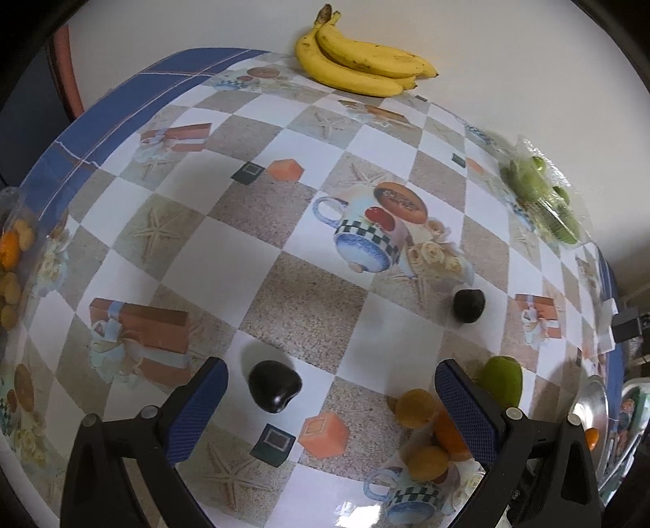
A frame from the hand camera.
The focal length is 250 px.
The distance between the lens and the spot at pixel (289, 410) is 0.134 metres.
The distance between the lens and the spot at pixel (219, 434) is 0.120 metres.
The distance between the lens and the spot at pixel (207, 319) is 0.143 metres.
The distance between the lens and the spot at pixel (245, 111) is 0.216 metres.
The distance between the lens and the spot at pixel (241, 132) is 0.202 metres.
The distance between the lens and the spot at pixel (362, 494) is 0.119 metres.
